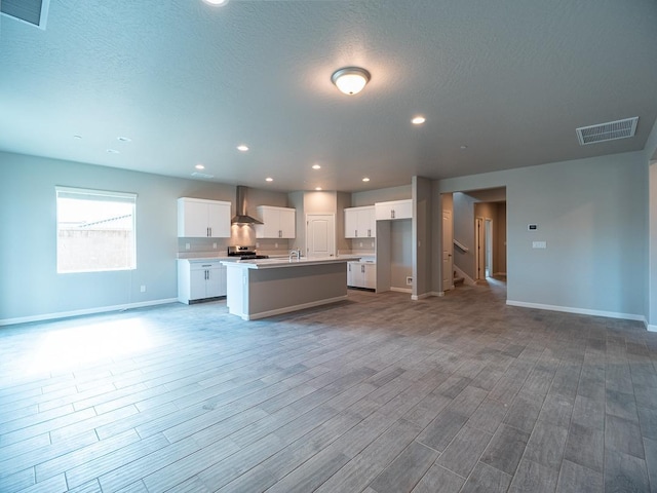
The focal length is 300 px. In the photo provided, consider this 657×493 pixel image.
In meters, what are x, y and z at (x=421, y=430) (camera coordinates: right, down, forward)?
(0.66, 1.30, 2.12)

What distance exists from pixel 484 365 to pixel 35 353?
5.22 m

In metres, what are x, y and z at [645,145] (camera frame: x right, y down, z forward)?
(4.83, -1.54, 4.57)

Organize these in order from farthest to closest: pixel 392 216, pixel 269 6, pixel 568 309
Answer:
1. pixel 392 216
2. pixel 568 309
3. pixel 269 6

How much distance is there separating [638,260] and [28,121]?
29.5 feet

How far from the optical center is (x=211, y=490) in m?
1.60

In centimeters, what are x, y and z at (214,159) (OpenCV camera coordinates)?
(-204, -155, 534)

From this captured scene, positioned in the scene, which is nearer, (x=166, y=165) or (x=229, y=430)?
(x=229, y=430)

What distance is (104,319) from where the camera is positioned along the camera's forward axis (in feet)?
17.0

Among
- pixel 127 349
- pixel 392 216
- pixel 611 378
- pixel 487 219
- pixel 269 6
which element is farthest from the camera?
pixel 487 219

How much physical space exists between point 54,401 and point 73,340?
6.30 feet

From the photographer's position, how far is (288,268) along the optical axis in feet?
18.4

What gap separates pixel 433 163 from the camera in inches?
224

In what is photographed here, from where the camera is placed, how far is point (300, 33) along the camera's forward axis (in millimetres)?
2092

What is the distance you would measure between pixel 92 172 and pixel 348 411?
6.34m

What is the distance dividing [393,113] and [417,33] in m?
1.32

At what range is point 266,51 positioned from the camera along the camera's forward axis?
2299mm

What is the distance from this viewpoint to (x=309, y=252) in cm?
873

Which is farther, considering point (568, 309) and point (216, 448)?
point (568, 309)

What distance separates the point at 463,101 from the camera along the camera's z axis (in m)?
3.11

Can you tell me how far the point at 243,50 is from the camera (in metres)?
2.29

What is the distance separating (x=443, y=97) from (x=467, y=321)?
139 inches

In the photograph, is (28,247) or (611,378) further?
(28,247)
